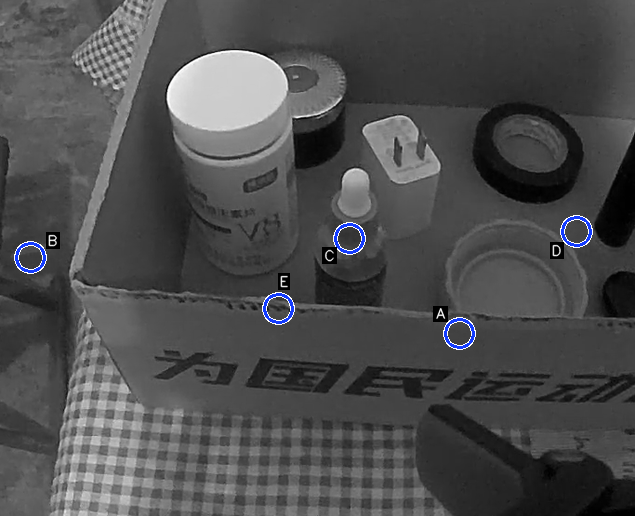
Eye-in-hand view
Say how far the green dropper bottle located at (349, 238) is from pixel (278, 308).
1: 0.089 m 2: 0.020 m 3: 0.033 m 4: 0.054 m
1
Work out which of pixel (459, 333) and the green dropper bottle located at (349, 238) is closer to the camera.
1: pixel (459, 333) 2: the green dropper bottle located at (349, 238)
1
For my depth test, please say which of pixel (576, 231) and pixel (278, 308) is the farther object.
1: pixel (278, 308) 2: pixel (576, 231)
2
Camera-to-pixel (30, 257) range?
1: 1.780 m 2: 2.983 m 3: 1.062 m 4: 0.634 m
3
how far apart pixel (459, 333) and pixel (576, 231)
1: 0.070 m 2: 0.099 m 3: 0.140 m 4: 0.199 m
4
